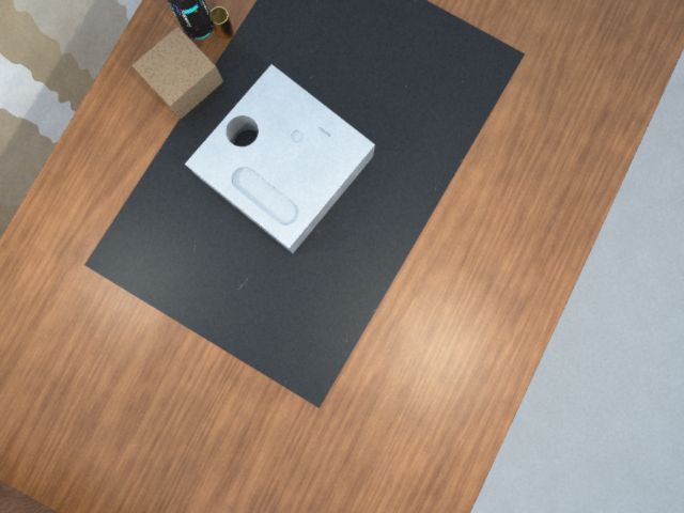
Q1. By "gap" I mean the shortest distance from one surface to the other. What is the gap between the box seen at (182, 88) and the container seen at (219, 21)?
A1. around 48 millimetres

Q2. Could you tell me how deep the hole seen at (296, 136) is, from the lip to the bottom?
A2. around 5 millimetres

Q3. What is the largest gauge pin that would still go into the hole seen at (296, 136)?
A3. around 19 millimetres

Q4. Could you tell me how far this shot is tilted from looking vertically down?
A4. around 7°

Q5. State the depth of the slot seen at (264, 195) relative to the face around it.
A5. around 11 millimetres

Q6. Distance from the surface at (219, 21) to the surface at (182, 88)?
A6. around 154 millimetres

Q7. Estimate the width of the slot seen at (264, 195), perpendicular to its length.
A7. around 39 millimetres

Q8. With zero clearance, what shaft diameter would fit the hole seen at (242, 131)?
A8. around 51 millimetres

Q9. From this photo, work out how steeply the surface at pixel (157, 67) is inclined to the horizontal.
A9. around 0°

